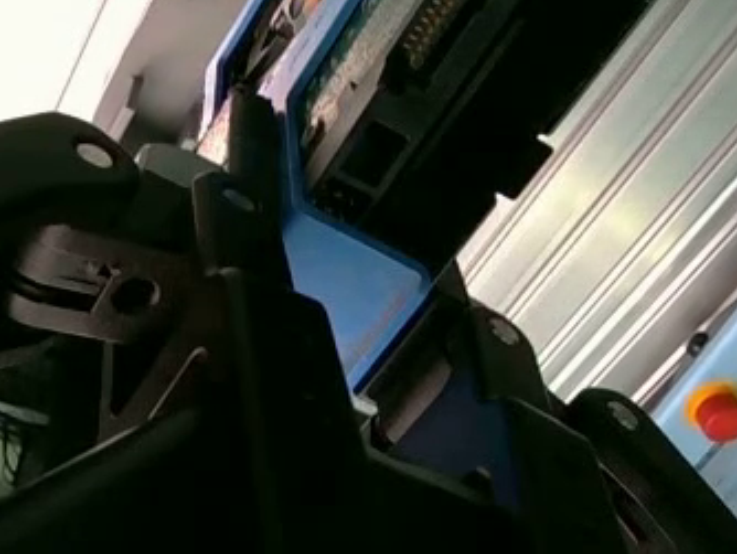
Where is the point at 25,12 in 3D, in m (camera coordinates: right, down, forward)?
(-0.171, -0.132, 0.414)

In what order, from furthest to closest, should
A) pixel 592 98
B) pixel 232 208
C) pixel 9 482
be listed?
pixel 9 482 > pixel 592 98 > pixel 232 208

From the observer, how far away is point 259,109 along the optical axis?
0.495 ft

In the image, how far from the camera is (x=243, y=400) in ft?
0.267

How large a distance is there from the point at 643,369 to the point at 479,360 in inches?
19.76

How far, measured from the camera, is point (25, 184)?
9.4 cm

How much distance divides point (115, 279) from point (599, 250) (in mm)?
463

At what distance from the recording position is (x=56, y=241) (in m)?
0.098

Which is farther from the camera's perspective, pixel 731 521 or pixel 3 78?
pixel 3 78

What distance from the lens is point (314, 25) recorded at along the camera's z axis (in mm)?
160

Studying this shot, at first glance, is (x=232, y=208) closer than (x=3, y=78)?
Yes

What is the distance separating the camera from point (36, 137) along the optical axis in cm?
10.2

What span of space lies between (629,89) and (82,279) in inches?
16.89

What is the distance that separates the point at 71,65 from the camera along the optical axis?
0.432 m

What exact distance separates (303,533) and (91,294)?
0.154 ft

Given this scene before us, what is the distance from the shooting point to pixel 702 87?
48.7 centimetres

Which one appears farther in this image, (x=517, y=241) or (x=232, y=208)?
(x=517, y=241)

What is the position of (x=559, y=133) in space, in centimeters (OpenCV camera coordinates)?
(10.3, -7.9, 49.0)

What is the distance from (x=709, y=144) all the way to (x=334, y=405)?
470 mm

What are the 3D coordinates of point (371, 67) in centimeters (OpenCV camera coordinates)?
(0.0, -3.1, 13.0)

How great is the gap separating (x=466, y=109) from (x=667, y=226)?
43.7cm

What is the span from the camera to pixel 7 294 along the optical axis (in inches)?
3.89

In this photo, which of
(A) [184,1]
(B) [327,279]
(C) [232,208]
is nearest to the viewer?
(C) [232,208]
